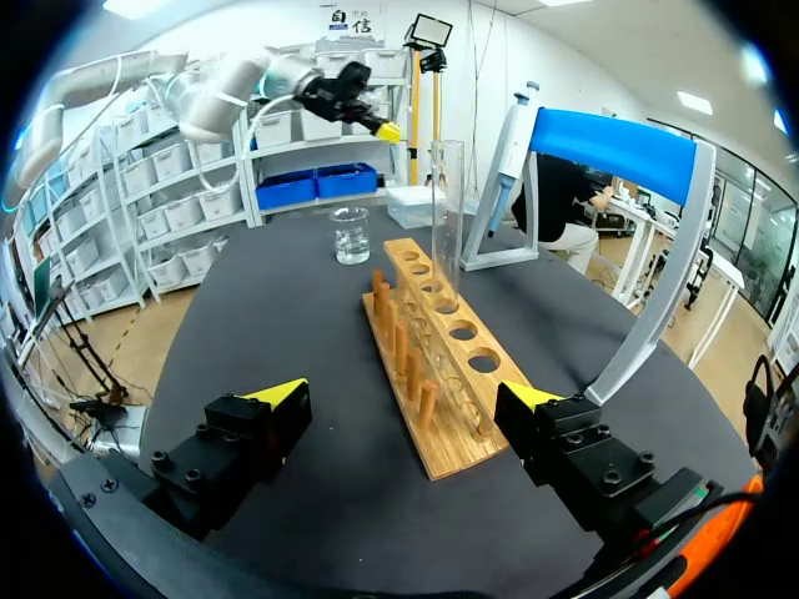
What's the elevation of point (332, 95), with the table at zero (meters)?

0.285m.

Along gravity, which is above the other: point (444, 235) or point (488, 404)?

Point (444, 235).

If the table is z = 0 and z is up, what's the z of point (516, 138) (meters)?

0.213m.

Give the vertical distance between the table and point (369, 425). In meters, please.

0.000m.

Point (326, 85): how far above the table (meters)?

0.305m.

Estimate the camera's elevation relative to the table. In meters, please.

0.214m.

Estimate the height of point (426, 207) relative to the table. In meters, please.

0.043m.

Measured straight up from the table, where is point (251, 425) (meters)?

0.151m.

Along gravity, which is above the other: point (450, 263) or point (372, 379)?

Point (450, 263).

